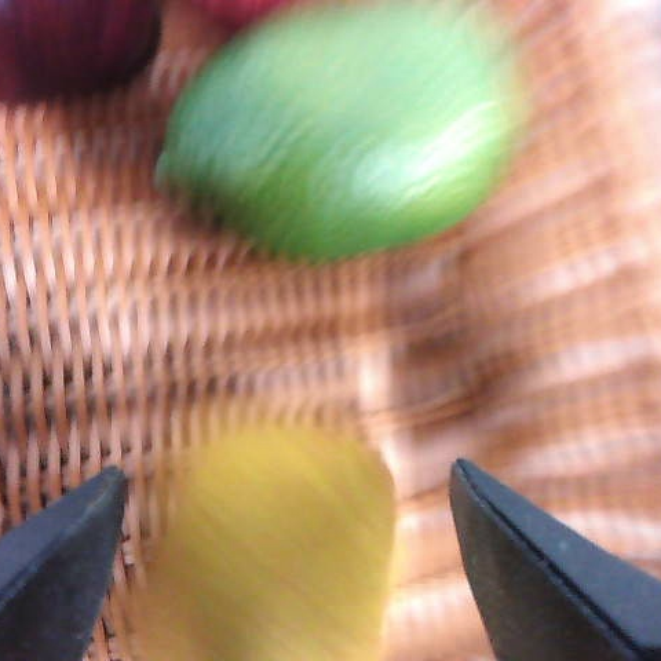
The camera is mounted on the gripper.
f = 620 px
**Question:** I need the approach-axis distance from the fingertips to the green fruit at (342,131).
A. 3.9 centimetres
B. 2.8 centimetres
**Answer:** B

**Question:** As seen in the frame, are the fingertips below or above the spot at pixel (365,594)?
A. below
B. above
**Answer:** B

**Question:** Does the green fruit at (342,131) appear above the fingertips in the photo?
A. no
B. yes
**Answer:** B

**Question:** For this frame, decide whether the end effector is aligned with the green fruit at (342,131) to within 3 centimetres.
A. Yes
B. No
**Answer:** B

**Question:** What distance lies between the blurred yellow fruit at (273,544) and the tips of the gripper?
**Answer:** 1.3 centimetres

